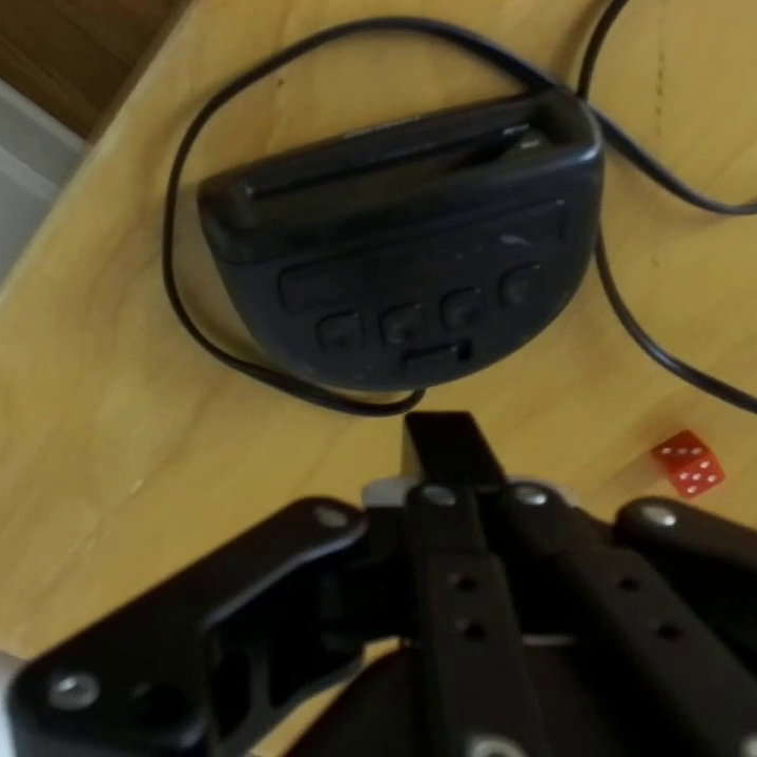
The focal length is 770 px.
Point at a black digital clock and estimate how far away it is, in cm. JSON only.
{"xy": [403, 237], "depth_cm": 18.1}
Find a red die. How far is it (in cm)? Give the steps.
Position in the image: (690, 464)
Edge pixels: (669, 437), (706, 492)
Size in pixels = √((706 − 669)² + (492 − 437)²) = 66 px
Physical size ≈ 2.1 cm
Distance from the camera = focal length × physical size ÷ size in pixels = 770 × 2.1 ÷ 66 = 24.5 cm
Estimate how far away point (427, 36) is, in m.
0.197
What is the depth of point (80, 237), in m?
0.215
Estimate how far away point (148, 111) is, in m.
0.200
